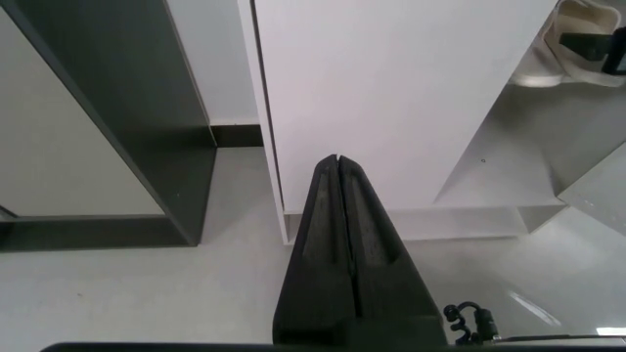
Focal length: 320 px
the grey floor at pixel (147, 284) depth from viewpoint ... 56.3 centimetres.
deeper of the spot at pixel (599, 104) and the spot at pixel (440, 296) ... The spot at pixel (440, 296).
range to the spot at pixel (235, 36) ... 52.8 centimetres.
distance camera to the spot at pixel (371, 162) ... 40.8 centimetres.
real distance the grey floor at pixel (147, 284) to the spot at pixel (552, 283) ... 72.6 centimetres.
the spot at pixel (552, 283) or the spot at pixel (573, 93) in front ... The spot at pixel (573, 93).
